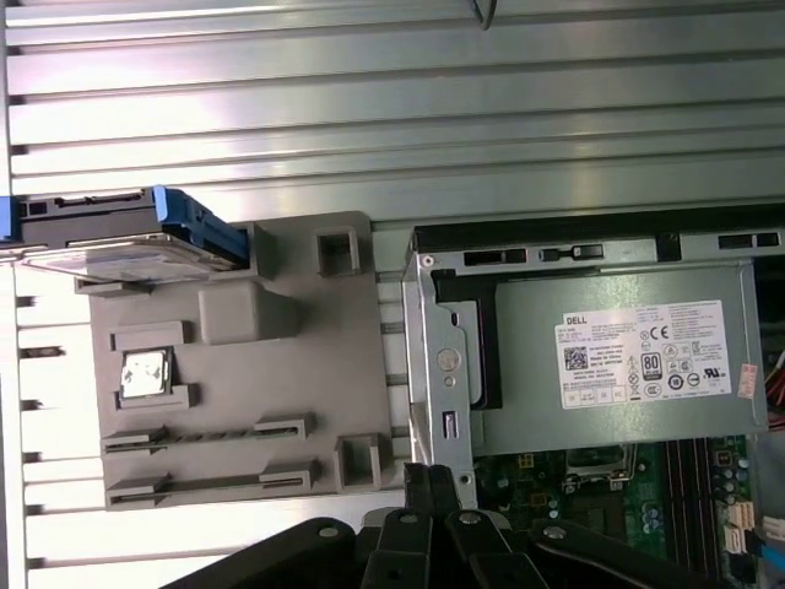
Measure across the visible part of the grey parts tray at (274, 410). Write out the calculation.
True size ~ 21.7 cm
Edge pixels: (97, 379), (382, 348)
Size in the image = sqrt((382 - 97)**2 + (379 - 348)**2) = 287 px
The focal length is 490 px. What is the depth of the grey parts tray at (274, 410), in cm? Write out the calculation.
Depth = focal length * true size / size in the image = 490 * 21.7 / 287 = 37.0 cm
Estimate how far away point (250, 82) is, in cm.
38.2
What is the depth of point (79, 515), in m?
0.367
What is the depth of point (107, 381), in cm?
36.3
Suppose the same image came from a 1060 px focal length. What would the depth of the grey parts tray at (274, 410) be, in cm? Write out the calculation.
Depth = focal length * true size / size in the image = 1060 * 21.7 / 287 = 80.1 cm
